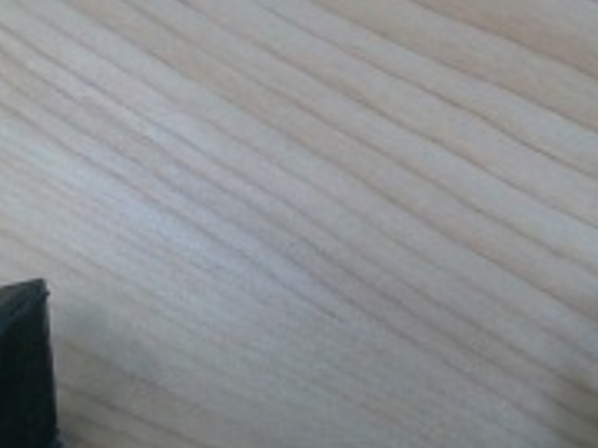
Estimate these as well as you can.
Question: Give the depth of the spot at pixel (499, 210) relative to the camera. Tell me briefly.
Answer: Approximately 120 mm.

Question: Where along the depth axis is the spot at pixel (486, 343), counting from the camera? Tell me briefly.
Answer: Depth: 108 mm.

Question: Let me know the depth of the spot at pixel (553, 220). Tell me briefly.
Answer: I'd estimate 120 mm.

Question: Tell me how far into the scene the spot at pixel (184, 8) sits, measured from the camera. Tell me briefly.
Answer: Somewhere near 145 mm.

